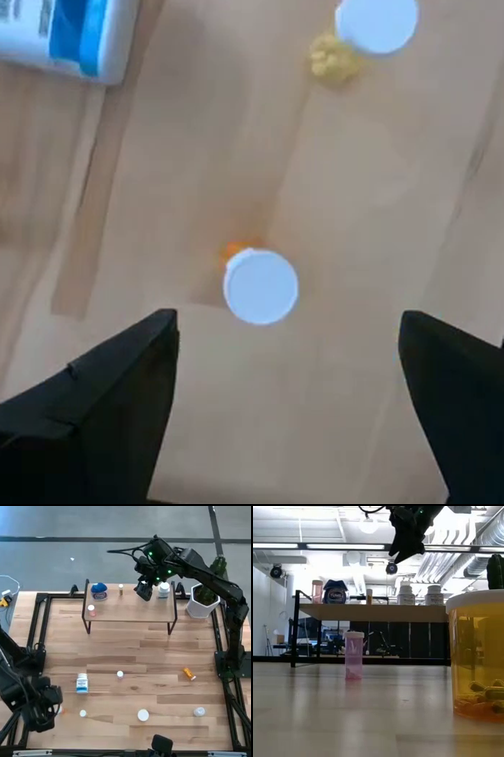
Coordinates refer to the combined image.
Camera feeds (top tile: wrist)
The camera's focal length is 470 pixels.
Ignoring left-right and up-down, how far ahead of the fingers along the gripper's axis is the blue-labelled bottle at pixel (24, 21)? 84 millimeters
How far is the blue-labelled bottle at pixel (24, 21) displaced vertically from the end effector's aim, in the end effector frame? 76 millimeters up
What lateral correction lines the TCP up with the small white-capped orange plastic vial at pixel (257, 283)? 10 millimeters left
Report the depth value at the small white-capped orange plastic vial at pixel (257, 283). 163 millimeters
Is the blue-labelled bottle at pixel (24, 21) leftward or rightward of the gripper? left
